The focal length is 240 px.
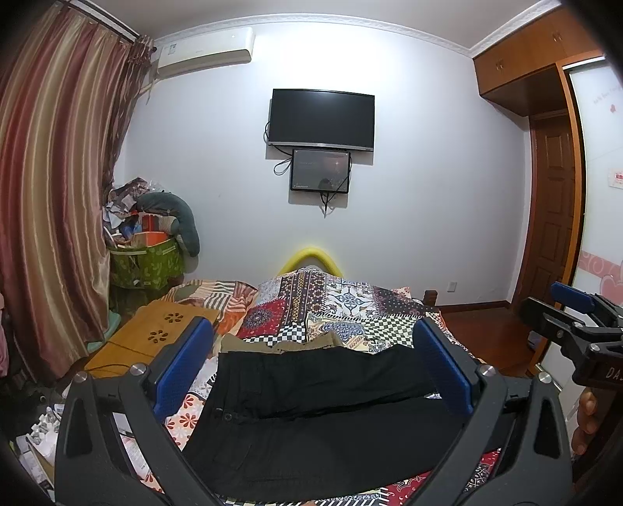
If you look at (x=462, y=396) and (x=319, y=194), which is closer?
(x=462, y=396)

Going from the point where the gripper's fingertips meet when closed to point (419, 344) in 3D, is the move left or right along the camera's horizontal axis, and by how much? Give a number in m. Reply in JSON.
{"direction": "right", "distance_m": 0.052}

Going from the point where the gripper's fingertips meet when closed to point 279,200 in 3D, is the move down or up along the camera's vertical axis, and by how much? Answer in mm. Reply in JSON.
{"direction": "up", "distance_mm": 394}

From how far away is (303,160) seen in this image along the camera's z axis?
1.543 metres

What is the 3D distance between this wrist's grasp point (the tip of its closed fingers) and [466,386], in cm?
8.9

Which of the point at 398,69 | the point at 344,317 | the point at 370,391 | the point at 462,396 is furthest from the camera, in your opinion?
the point at 398,69

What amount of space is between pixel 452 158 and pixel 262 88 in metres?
1.576

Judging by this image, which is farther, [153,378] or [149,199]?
[149,199]

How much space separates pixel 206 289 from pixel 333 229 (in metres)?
0.986

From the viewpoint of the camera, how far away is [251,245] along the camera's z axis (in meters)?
1.751

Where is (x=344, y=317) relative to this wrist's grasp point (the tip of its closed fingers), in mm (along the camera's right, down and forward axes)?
(111, 201, 688)

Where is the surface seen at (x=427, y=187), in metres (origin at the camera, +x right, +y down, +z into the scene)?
(0.882, -0.490, 1.653)

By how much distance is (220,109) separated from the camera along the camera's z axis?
1.495m

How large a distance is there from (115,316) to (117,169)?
1223 mm

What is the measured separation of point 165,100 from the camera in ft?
4.726

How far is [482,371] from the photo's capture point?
0.210ft

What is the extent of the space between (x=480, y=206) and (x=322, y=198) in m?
1.378

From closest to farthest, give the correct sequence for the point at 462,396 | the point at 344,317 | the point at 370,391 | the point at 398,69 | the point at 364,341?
1. the point at 462,396
2. the point at 370,391
3. the point at 364,341
4. the point at 344,317
5. the point at 398,69

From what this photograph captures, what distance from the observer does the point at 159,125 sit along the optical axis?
1.495 metres

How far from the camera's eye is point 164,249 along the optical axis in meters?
1.427

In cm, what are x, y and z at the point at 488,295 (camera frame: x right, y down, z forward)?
(175.7, 44.8, 191.0)

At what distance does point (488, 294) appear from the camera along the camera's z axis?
190.5 cm

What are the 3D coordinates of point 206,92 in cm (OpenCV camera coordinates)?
(-83.8, -125.5, 145.0)

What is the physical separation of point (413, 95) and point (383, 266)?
4.580 feet

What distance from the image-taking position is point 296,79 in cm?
144.7

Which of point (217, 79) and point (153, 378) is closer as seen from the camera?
point (153, 378)

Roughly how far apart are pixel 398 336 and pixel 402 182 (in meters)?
1.306
